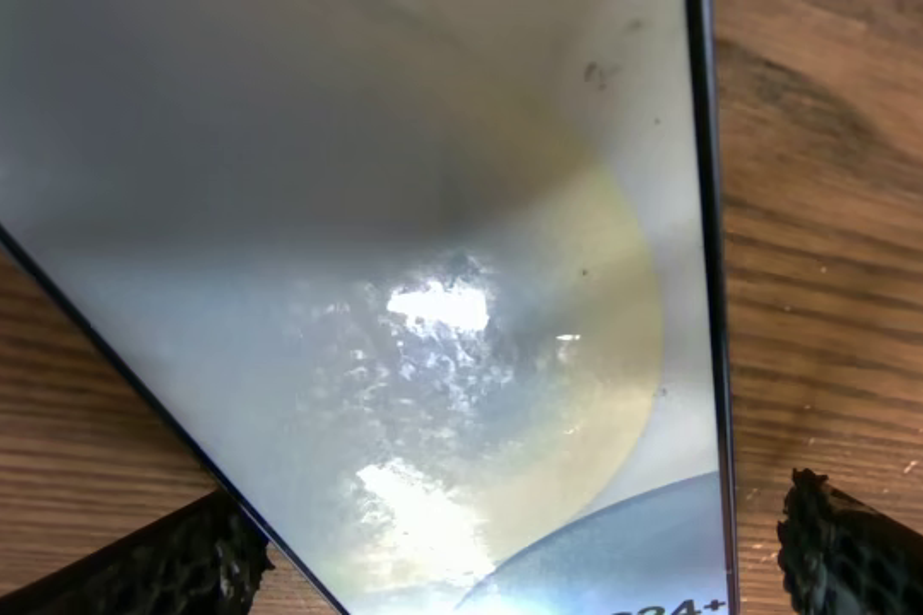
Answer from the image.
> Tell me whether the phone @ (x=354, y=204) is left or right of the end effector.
left
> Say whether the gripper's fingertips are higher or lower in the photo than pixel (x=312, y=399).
lower
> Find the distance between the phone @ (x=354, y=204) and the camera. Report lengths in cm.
6.7 cm
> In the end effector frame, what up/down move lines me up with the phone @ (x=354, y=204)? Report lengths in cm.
up 5.4 cm
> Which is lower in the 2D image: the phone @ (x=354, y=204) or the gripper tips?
the gripper tips
